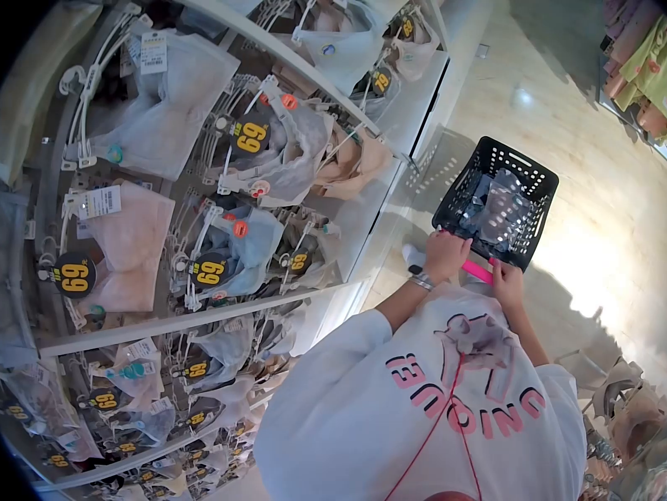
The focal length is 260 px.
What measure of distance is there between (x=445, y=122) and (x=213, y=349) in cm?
153.9

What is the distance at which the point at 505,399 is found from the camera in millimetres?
206

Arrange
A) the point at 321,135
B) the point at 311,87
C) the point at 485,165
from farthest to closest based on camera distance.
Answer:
the point at 485,165
the point at 311,87
the point at 321,135

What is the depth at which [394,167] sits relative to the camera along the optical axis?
3.354 ft

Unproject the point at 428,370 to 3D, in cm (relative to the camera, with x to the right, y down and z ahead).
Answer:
(10.8, 13.8, 25.7)

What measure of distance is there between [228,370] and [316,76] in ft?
2.860

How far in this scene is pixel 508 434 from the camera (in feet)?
0.539

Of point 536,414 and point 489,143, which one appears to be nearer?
point 536,414

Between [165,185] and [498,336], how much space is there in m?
0.761

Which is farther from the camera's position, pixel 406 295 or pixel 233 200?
pixel 233 200

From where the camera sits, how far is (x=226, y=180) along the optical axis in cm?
48.4

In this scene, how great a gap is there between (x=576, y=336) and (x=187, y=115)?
6.020 feet

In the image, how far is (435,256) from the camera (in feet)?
1.623

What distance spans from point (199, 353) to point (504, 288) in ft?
2.949

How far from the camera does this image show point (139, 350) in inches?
18.15

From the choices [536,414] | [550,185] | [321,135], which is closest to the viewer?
[536,414]

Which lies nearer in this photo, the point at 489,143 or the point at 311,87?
the point at 311,87

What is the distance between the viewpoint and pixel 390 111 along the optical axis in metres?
0.855

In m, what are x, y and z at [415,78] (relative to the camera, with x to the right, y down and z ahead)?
(0.306, -0.686, 0.810)

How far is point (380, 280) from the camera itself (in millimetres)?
1589

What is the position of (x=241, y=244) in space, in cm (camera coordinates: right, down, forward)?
(-22.7, -1.5, 60.5)

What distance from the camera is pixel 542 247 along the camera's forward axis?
104.3cm

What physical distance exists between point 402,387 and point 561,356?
4.650 feet
